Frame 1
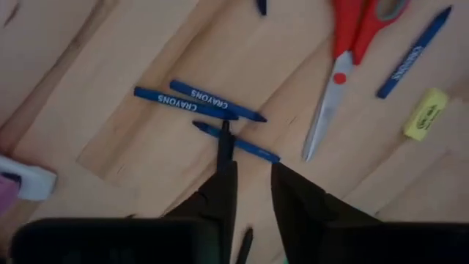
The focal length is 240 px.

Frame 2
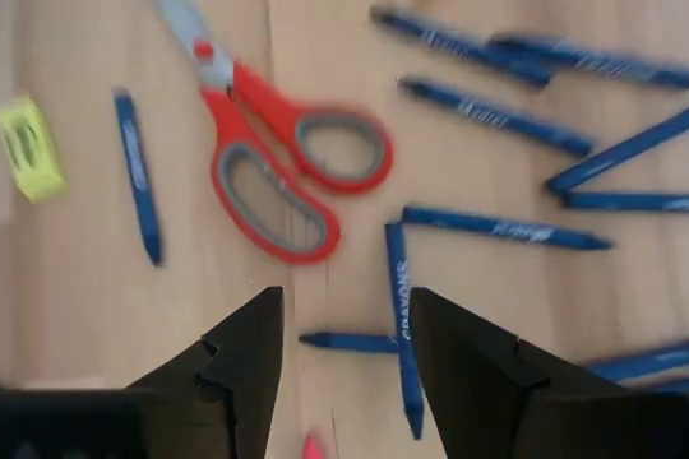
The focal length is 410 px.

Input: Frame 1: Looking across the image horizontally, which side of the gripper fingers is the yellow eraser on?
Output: right
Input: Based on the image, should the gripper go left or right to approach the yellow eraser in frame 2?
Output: left
